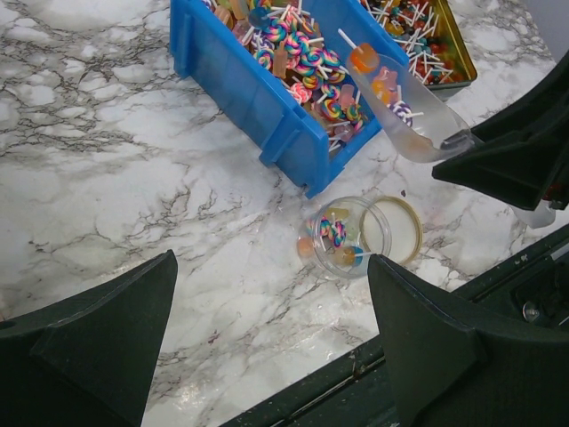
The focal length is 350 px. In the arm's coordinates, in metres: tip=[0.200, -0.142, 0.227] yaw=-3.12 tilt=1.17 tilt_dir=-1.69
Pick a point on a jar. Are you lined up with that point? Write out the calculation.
Jar: pixel (351, 236)
Going straight down, the gripper lands at: (211, 292)
Offset right in the image: about 0.156 m
Offset up in the image: about 0.068 m
Image right, in the arm's axes = (cos(yaw), sin(yaw)) = (cos(-3.12), sin(-3.12)) = (-1.000, -0.022)
Image up, in the arm's axes = (-sin(yaw), cos(yaw)) = (0.022, -1.000)
Move = offset right * image right + offset up * image up = 0.156 * (-1.000, -0.022) + 0.068 * (0.022, -1.000) = (-0.155, -0.071) m
Goal = tip + move = (0.200, -0.142) + (-0.155, -0.071) = (0.045, -0.213) m
Length of the move = sqrt((-0.155)^2 + (-0.071)^2) = 0.170 m
Lined up (within 0.02 m)? 0.170 >= 0.02, so no
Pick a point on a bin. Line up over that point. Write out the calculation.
Bin: pixel (240, 89)
Going straight down, the gripper lands at: (211, 292)
Offset right in the image: about 0.009 m
Offset up in the image: about 0.188 m
Image right, in the arm's axes = (cos(yaw), sin(yaw)) = (cos(-3.12), sin(-3.12)) = (-1.000, -0.022)
Image up, in the arm's axes = (-sin(yaw), cos(yaw)) = (0.022, -1.000)
Move = offset right * image right + offset up * image up = 0.009 * (-1.000, -0.022) + 0.188 * (0.022, -1.000) = (-0.005, -0.188) m
Goal = tip + move = (0.200, -0.142) + (-0.005, -0.188) = (0.195, -0.330) m
Length of the move = sqrt((-0.005)^2 + (-0.188)^2) = 0.188 m
Lined up to begin with (within 0.02 m)? 0.188 >= 0.02, so no
